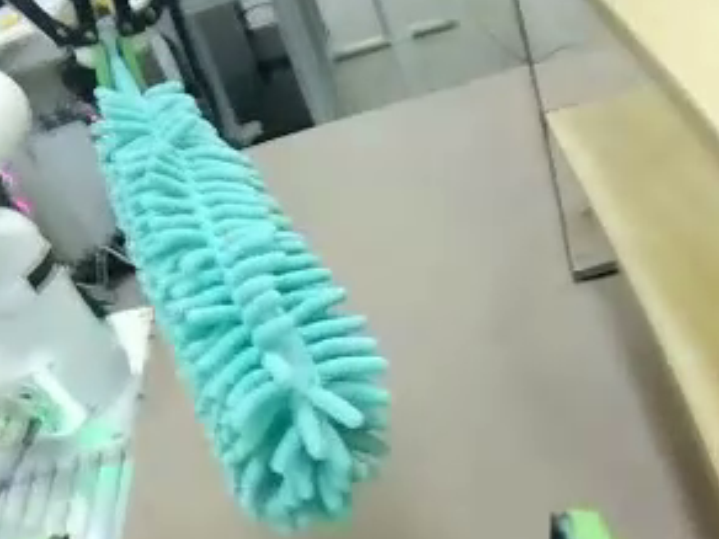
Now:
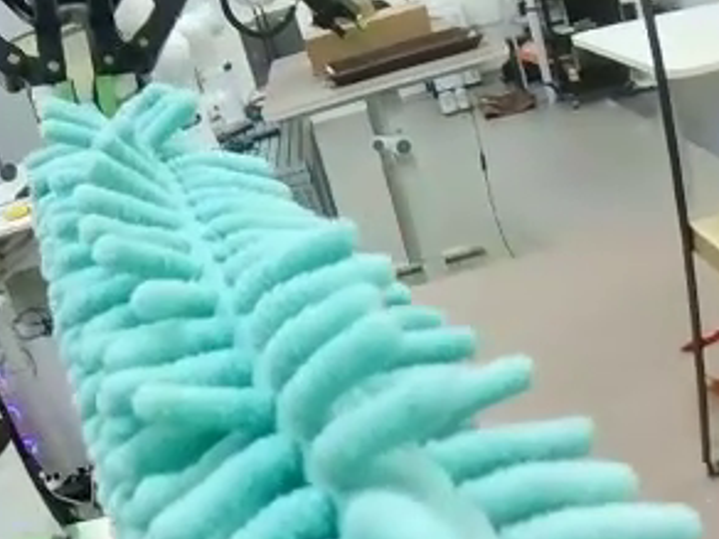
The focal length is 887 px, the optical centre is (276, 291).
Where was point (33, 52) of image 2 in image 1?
[73, 24]
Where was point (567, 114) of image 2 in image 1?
out of view
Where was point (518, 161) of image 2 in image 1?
out of view
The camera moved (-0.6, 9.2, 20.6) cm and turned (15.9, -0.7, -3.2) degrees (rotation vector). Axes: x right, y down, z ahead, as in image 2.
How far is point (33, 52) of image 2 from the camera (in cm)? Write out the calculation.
In image 1: (73, 24)
Lens distortion: too large to triangulate
Depth: about 41.5 cm
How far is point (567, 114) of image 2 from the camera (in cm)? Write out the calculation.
In image 1: out of view, so can't triangulate
Depth: about 472.0 cm
